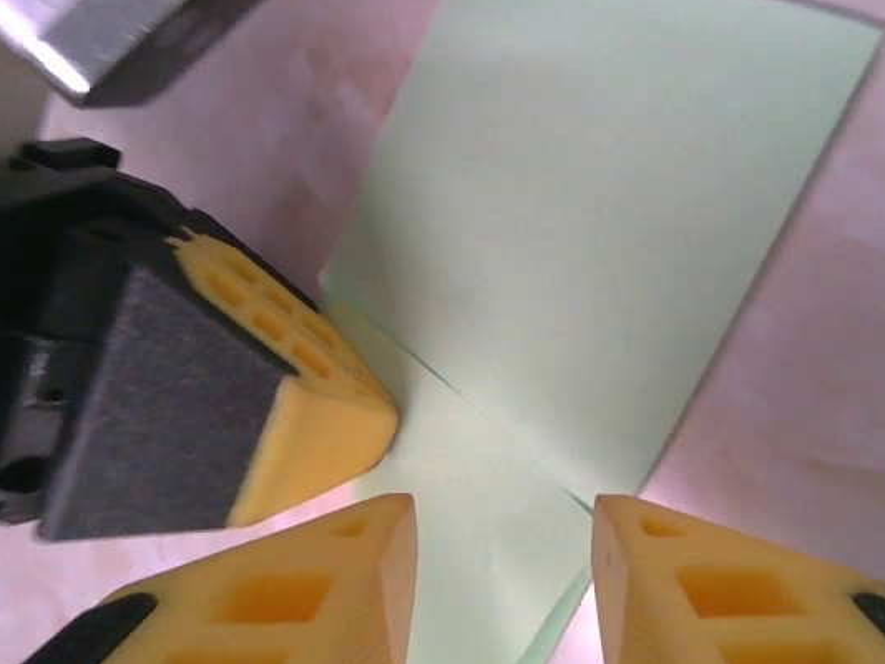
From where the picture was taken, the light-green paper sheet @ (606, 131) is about 13.8 cm away.
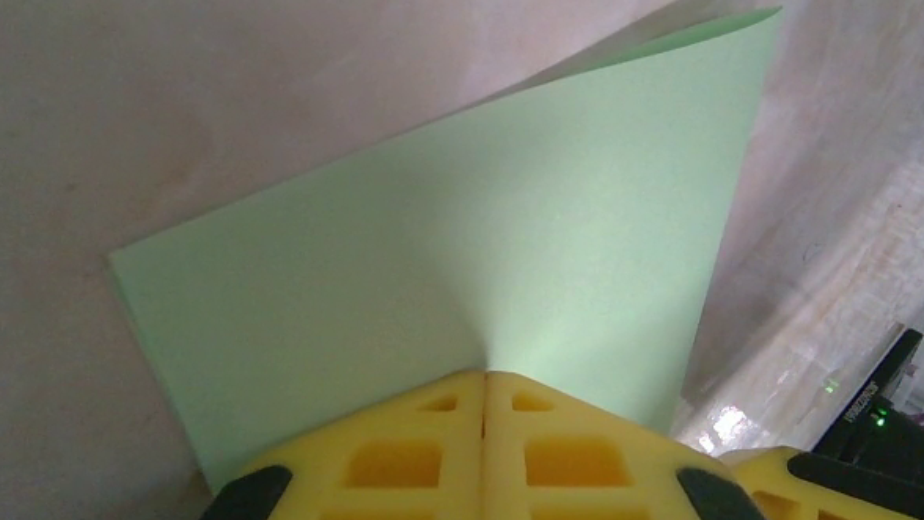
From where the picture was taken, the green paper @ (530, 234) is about 8.7 cm away.
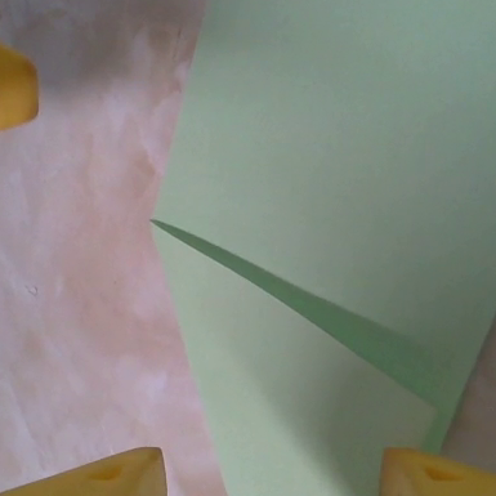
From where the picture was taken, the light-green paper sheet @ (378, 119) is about 11.1 cm away.
